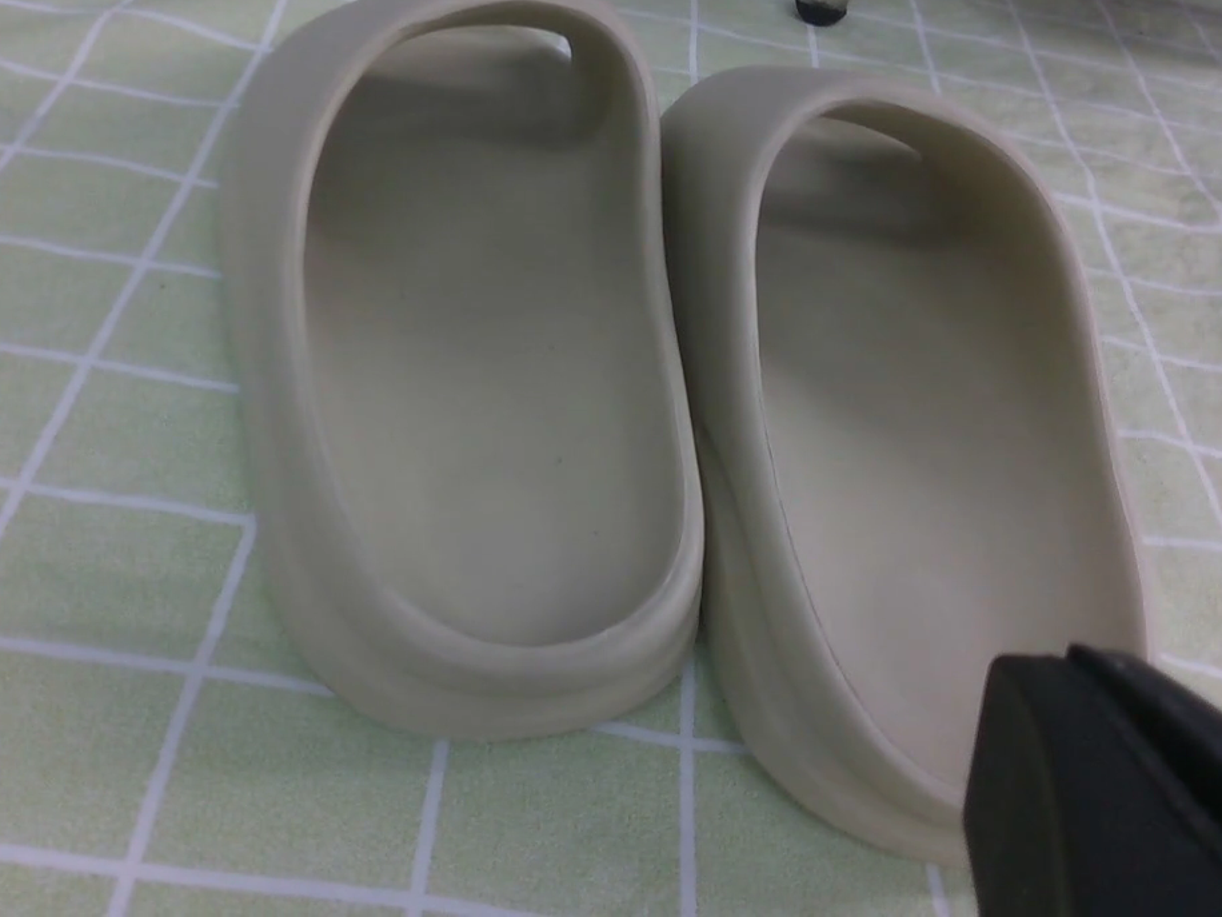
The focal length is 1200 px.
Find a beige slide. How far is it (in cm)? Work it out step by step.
Pixel: (907, 397)
Opposite edges: (702, 485), (1113, 443)
Apparent size = √((1113 - 702)² + (485 - 443)²) = 413 px
Actual size ≈ 9.4 cm
Depth = focal length × actual size / apparent size = 1200 × 9.4 / 413 = 27.3 cm
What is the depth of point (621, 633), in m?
0.222
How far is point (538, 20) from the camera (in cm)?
28.3
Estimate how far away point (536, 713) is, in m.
0.223
